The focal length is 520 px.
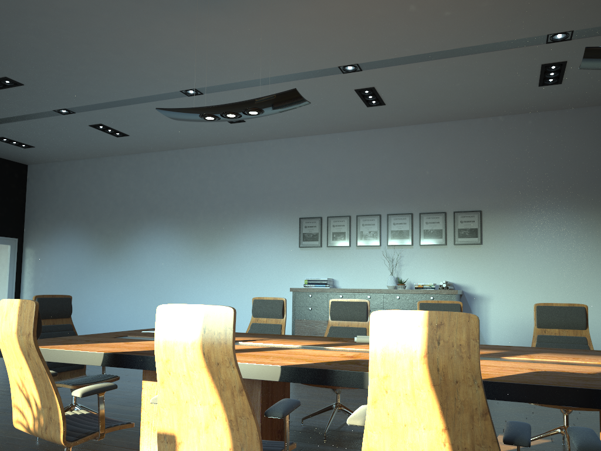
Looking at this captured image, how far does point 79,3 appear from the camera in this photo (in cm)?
464

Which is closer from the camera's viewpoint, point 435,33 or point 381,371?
point 381,371

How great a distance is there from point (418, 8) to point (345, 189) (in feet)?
12.3

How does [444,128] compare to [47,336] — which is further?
[444,128]

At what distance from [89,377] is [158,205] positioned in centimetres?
544

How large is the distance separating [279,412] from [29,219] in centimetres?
1012

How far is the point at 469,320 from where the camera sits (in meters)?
1.83

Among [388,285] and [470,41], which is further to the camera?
[388,285]

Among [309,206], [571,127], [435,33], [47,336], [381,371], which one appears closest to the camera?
[381,371]

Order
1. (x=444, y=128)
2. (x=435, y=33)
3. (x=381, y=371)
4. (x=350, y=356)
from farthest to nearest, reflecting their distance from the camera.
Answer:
1. (x=444, y=128)
2. (x=435, y=33)
3. (x=350, y=356)
4. (x=381, y=371)

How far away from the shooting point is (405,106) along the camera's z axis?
23.2 ft

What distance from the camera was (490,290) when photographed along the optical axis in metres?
7.26

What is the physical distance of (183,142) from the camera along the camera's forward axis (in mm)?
9000

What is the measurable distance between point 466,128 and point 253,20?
12.9 feet

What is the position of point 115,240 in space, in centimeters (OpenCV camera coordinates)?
(-349, -17, 979)

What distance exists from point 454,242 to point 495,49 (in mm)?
2859

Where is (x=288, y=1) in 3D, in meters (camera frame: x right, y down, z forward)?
(-0.11, -2.17, 4.55)

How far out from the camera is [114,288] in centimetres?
971

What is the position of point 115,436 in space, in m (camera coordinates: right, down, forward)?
(-1.48, 1.50, 4.18)

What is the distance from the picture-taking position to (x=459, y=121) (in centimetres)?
761

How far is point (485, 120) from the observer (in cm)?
747

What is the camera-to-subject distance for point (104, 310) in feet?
32.0

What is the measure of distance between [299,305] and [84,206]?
5.22 metres
